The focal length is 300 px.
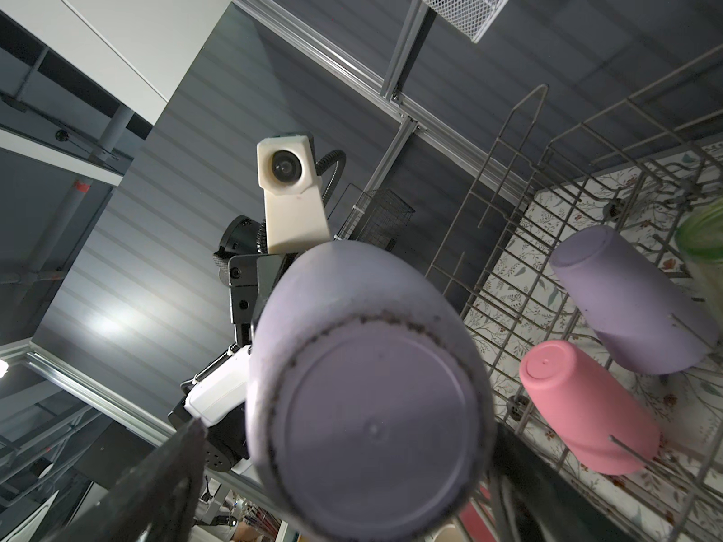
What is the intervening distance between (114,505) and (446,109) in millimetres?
852

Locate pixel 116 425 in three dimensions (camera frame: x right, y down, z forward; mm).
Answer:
(-674, 397, 808)

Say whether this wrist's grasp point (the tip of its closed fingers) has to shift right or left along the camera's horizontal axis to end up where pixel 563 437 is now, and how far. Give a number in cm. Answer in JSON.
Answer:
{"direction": "right", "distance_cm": 19.8}

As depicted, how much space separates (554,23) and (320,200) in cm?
48.8

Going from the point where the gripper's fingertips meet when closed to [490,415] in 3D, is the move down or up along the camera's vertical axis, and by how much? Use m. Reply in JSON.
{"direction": "up", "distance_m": 0.021}

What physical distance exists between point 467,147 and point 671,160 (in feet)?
1.37

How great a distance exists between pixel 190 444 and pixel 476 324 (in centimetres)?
73.0

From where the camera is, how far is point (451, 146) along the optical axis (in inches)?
32.77

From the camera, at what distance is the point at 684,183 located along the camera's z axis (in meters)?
0.40

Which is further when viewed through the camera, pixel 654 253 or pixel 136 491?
pixel 654 253

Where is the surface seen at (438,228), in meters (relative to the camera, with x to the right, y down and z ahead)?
(0.213, -0.111, 0.858)

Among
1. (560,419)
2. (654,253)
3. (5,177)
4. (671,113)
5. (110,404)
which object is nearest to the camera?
(560,419)

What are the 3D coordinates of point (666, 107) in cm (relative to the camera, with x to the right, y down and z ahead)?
(45.3, -22.7, 47.1)

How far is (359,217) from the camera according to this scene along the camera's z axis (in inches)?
31.92

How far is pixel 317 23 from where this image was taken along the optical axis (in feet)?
2.40

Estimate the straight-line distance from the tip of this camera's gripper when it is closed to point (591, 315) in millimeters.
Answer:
320

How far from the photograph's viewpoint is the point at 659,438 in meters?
0.29

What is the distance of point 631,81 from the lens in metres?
0.47

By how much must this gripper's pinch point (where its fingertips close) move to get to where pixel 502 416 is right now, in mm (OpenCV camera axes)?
(233, 173, 415)

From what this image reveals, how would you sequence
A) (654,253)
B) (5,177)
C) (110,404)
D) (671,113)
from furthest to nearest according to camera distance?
(5,177)
(110,404)
(671,113)
(654,253)

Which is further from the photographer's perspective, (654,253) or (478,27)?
(654,253)

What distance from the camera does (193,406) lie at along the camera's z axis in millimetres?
405

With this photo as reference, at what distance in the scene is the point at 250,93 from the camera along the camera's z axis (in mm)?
779

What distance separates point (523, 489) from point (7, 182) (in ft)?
10.16

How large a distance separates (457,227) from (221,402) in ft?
2.32

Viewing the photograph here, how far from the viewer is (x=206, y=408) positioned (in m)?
0.40

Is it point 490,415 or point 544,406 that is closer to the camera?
point 490,415
